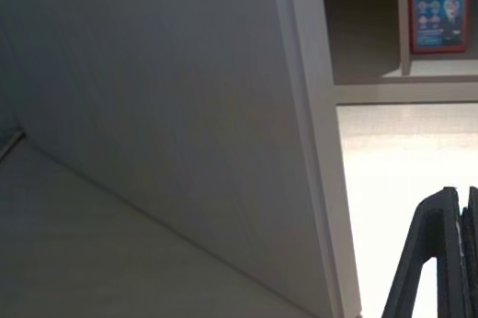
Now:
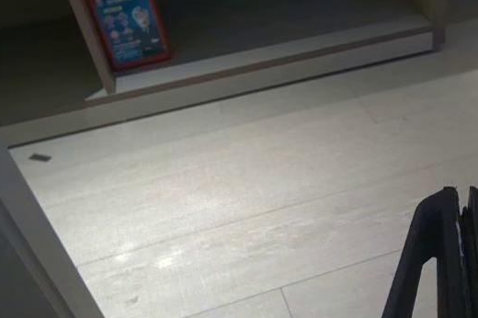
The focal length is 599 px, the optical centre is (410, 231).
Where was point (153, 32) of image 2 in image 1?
[457, 24]
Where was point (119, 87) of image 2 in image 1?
[413, 70]
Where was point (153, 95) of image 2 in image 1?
[441, 84]
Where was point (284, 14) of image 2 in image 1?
out of view
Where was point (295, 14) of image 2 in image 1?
out of view
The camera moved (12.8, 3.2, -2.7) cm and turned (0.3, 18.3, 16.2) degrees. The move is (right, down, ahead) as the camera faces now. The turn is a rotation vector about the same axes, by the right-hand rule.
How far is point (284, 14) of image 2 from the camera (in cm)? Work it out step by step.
Match in image 1: out of view, so can't triangulate
Depth ~ 158.3 cm
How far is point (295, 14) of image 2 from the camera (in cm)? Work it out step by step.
Match in image 1: out of view, so can't triangulate
Depth ~ 158.3 cm
